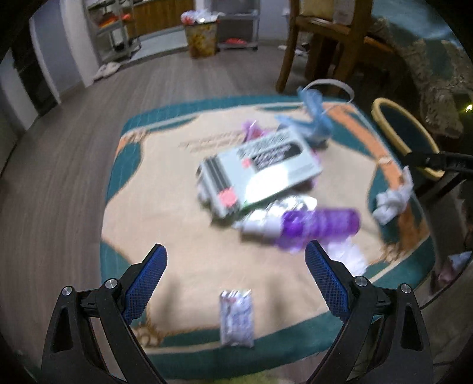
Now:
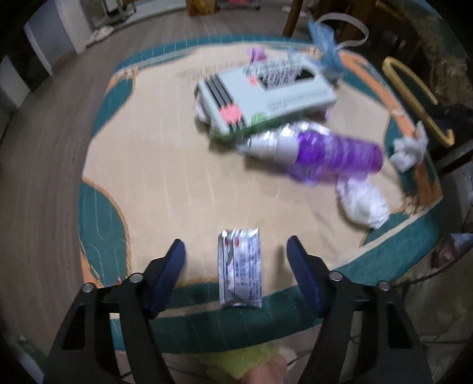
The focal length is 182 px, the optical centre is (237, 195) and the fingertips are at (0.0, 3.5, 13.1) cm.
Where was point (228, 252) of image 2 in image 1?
[227, 307]
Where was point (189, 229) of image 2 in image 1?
[197, 289]
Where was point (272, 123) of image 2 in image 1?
[263, 201]
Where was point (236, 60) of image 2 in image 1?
[233, 130]
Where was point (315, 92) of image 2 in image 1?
[301, 168]
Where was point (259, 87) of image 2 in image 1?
[251, 168]
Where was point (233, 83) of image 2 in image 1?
[229, 166]
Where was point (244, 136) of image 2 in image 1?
[240, 214]
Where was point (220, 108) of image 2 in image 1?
[218, 192]
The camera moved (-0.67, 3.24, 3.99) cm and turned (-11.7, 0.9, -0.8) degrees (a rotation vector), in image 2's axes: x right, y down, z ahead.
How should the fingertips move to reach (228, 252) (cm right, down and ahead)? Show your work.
Same point in image 1: (227, 307)
Lens distortion: too large to triangulate
Depth ≈ 12.7 cm
Right of the camera = (x − centre x) × depth ÷ focal length = (228 − 237) × 12.7 ÷ 182 = -0.6 cm
Down from the camera = (y − centre y) × depth ÷ focal length = (252 − 195) × 12.7 ÷ 182 = 4.0 cm
From the fingertips = (right, down, depth) − fingertips = (-0.6, 4.0, 12.7) − (0.0, 3.5, 13.1) = (-0.6, 0.5, -0.4) cm
Would the fingertips close on that exact spot? yes
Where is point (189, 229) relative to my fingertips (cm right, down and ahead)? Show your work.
Same point in image 1: (197, 289)
Lens distortion: too large to triangulate
Depth ≈ 13.7 cm
Right of the camera ≈ -3.7 cm
Down from the camera ≈ 2.7 cm
From the fingertips = (right, down, depth) − fingertips = (-3.7, 2.7, 13.7) − (0.0, 3.5, 13.1) = (-3.7, -0.8, 0.6) cm
Would the fingertips close on that exact spot? maybe
